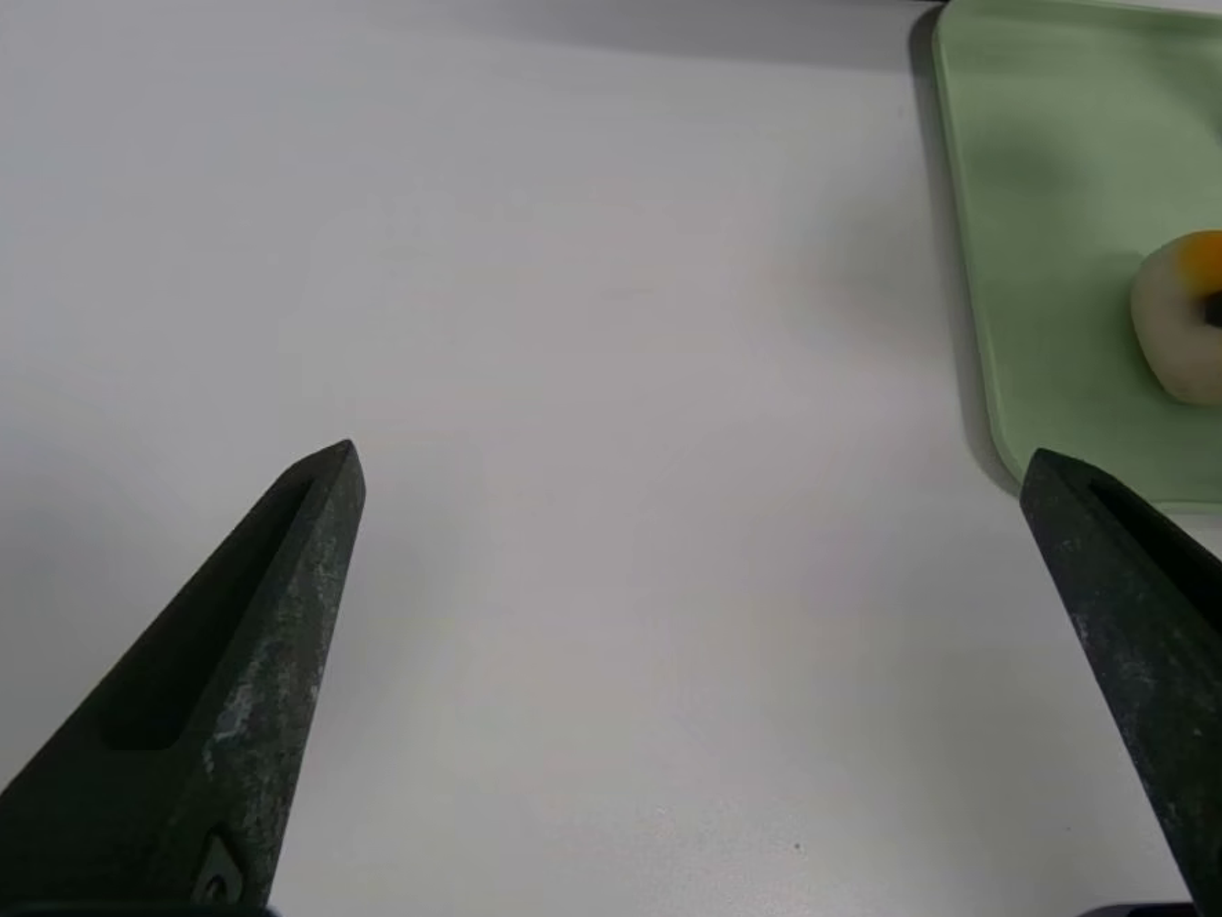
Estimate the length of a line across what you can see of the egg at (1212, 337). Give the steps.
True size ~ 7.0 cm
Edges: (1206, 230), (1216, 405)
Apparent size = sqrt((1216 - 1206)**2 + (405 - 230)**2) = 175 px
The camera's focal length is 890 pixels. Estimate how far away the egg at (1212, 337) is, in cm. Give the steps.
Distance = focal length * true size / apparent size = 890 * 7.0 / 175 = 35.6 cm
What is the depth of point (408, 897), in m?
0.282
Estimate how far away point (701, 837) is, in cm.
29.9
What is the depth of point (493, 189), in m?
0.373
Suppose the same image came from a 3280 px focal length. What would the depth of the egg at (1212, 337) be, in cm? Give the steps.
Distance = focal length * true size / apparent size = 3280 * 7.0 / 175 = 131.2 cm
